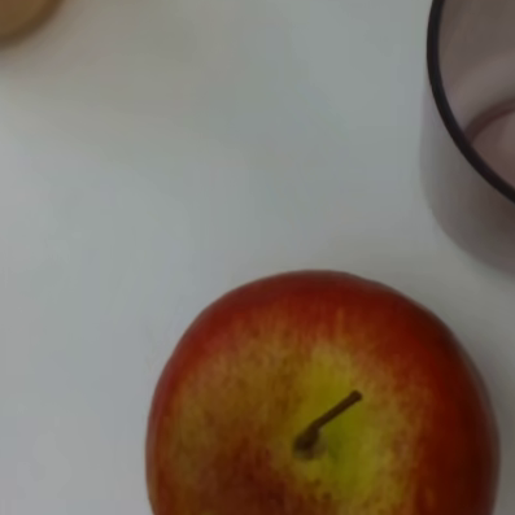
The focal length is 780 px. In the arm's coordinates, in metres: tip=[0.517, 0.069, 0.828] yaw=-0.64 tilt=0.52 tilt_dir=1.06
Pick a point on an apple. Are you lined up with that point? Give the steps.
Apple: at (322, 410)
Where the gripper would land: (304, 406)
Error right in the picture ≈ 0.003 m
Error up in the picture ≈ -0.001 m
Picture right, in the arm's axes = (cos(yaw), sin(yaw)) = (cos(-0.64), sin(-0.64)) = (0.802, -0.597)
Picture up, in the arm's axes = (-sin(yaw), cos(yaw)) = (0.597, 0.802)
Move = error right × picture right + error up × picture up = 0.003 × (0.802, -0.597) + (-0.001) × (0.597, 0.802) = (0.002, -0.003) m
Goal = tip + move = (0.517, 0.069) + (0.002, -0.003) = (0.519, 0.066) m
Distance to move = √(0.002² + (-0.003)²) = 0.004 m
Lined up (within 0.02 m)? 0.004 < 0.02, so yes
